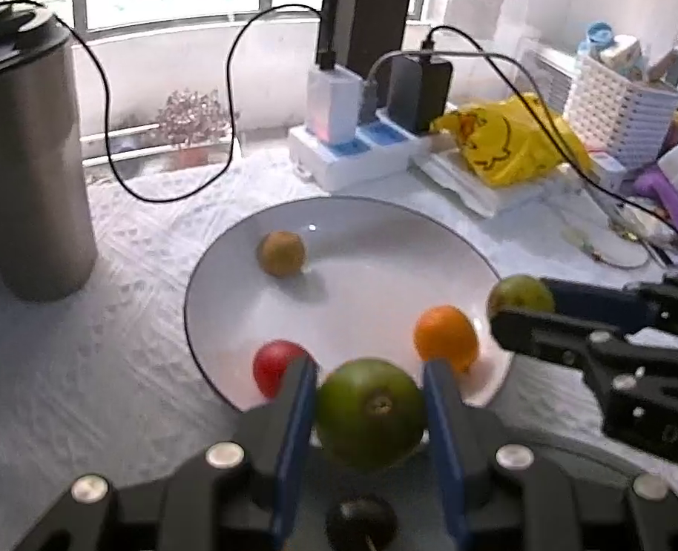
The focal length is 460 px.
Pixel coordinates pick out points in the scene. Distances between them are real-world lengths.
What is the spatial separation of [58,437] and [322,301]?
6.61 inches

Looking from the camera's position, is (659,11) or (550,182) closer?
(550,182)

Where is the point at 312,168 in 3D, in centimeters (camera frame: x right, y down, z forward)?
(-2.2, -8.6, 36.2)

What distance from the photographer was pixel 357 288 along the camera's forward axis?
27.7 cm

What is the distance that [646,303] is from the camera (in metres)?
0.153

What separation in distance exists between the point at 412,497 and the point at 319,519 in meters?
0.043

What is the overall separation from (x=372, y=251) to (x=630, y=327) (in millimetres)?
172

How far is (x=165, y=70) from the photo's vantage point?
151.8cm

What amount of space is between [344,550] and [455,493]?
105 mm

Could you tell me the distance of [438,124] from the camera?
1.178 ft

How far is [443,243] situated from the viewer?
0.934 feet

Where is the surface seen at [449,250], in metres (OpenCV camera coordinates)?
(0.070, -0.016, 0.282)

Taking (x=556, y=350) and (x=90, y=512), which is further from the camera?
(x=556, y=350)

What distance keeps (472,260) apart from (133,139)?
5.307 ft

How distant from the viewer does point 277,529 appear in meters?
0.069

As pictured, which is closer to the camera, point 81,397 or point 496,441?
point 496,441

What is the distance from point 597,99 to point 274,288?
0.374 meters

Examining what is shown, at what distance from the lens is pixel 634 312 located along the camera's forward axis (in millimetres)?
157

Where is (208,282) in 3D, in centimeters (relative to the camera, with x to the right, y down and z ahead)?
(-7.2, 0.4, 24.4)

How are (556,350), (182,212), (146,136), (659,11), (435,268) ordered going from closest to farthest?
1. (556,350)
2. (435,268)
3. (182,212)
4. (659,11)
5. (146,136)

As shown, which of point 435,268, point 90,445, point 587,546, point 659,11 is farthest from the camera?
point 659,11

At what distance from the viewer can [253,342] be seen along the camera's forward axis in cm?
24.0

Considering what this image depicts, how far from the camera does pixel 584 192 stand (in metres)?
0.392
